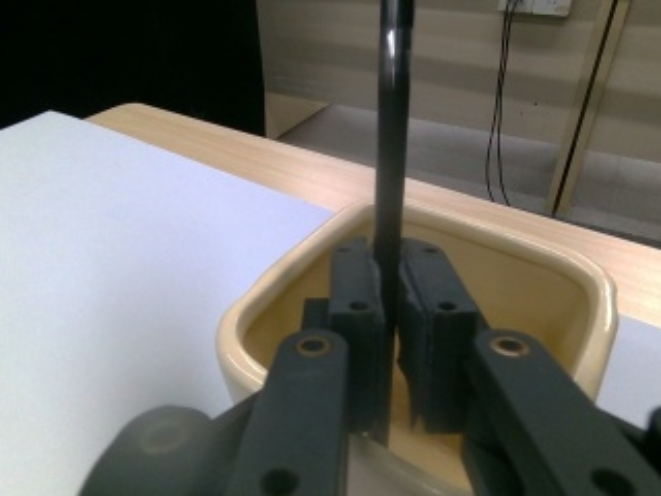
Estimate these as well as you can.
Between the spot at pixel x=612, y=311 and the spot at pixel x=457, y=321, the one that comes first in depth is the spot at pixel x=457, y=321.
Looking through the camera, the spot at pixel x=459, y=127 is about 1401 mm away.
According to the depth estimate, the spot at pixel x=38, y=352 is 251 mm from the camera.
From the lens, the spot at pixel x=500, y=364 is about 64 mm away.
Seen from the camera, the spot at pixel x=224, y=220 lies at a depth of 338 mm.
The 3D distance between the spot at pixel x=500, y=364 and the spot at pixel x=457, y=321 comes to 12 mm.
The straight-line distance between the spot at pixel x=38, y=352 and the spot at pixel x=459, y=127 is 1356 mm.
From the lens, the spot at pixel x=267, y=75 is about 1690 mm away.
